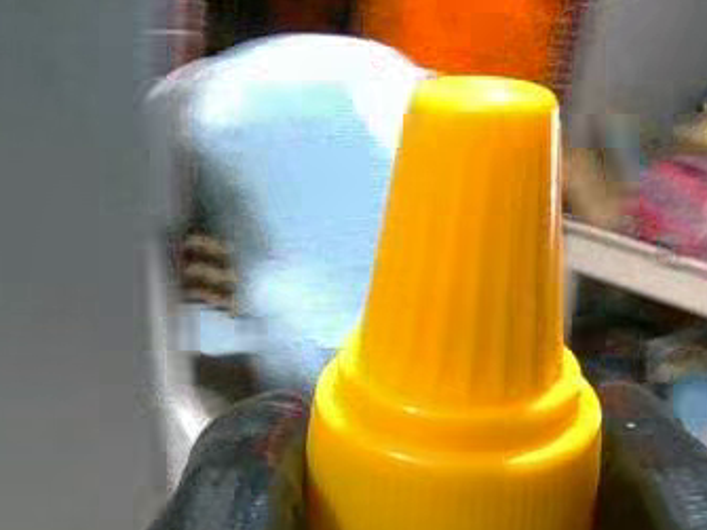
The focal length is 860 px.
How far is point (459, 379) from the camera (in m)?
0.072
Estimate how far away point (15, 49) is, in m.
0.387
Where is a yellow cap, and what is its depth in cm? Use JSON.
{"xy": [456, 410], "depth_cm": 7.2}
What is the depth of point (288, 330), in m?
0.832
